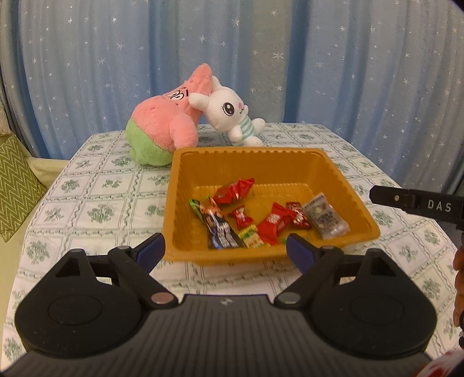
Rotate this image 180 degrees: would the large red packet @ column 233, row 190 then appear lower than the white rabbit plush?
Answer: no
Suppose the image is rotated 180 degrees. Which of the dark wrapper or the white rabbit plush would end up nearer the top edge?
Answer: the dark wrapper
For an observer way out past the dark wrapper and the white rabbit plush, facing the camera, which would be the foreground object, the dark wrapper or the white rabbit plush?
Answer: the white rabbit plush
